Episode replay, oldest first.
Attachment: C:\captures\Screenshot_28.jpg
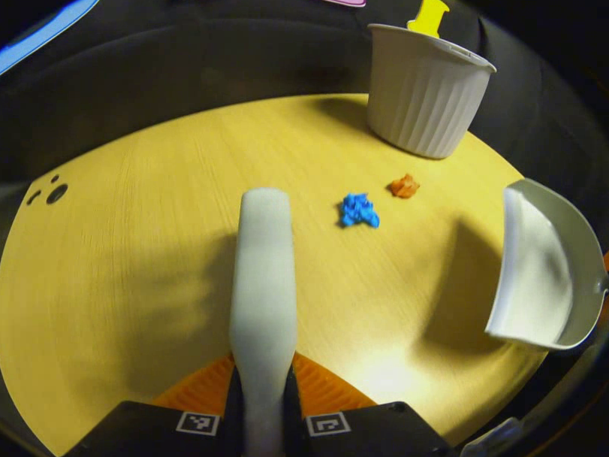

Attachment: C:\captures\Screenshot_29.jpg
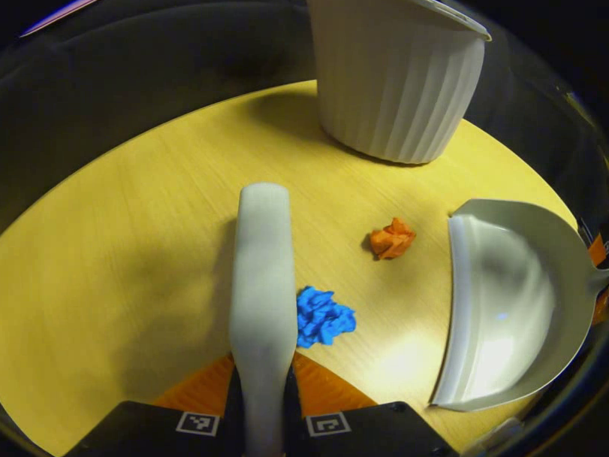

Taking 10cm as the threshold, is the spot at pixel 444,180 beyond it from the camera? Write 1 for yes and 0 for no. 1
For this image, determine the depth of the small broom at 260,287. 11.5cm
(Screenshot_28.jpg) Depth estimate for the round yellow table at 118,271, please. 20.5cm
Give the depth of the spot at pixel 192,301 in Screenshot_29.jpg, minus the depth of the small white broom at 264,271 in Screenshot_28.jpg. 5.2cm
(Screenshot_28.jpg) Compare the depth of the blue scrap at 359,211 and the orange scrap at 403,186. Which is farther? The orange scrap
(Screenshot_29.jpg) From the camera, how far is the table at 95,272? 17.4cm
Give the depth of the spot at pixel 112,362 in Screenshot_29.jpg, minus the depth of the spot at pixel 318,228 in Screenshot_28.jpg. -14.3cm
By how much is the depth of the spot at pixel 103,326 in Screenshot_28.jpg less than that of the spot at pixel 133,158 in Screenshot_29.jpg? 11.5cm
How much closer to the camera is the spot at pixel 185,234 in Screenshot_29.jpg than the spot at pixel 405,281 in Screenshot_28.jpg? 3.2cm
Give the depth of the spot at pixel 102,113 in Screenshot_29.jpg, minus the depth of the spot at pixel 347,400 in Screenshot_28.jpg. 13.8cm
